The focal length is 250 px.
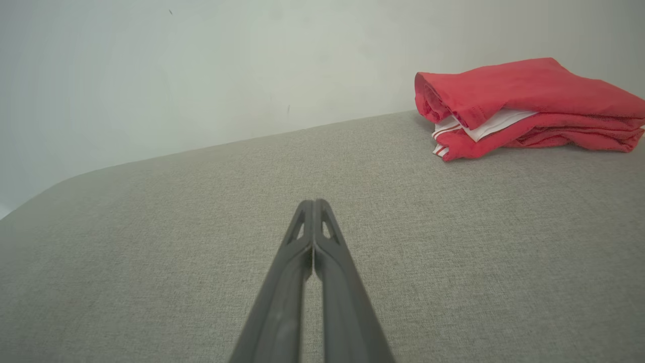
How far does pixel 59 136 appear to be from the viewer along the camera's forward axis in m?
0.669

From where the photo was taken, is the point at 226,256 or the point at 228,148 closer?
the point at 226,256

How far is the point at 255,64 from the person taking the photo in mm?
560

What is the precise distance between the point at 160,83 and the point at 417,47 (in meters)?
0.603

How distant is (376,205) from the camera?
0.232 m

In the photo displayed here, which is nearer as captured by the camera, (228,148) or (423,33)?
(228,148)

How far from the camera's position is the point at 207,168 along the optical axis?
0.352 metres

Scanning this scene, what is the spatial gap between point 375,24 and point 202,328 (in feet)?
1.963

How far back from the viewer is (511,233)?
18.5cm

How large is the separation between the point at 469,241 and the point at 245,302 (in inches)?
6.74

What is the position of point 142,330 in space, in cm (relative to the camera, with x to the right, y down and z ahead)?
(-12.7, 9.2, 17.0)

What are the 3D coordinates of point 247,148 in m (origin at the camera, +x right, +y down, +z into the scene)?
(-0.121, -0.083, 0.396)

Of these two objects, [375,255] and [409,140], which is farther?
[409,140]

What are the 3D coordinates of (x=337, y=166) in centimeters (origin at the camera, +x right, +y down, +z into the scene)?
(1.8, -4.1, 29.9)

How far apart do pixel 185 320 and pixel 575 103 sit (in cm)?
39.1

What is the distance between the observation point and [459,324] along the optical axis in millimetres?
145

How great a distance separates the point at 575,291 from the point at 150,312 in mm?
287

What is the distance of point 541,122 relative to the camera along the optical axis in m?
0.235

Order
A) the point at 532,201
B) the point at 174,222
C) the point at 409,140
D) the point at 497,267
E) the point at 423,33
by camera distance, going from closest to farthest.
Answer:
the point at 497,267 → the point at 532,201 → the point at 174,222 → the point at 409,140 → the point at 423,33

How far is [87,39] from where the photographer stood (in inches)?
21.12

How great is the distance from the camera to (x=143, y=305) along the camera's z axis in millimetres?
185

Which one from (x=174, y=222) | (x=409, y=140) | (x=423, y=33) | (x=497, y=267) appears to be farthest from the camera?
(x=423, y=33)

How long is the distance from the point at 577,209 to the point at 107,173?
0.606m
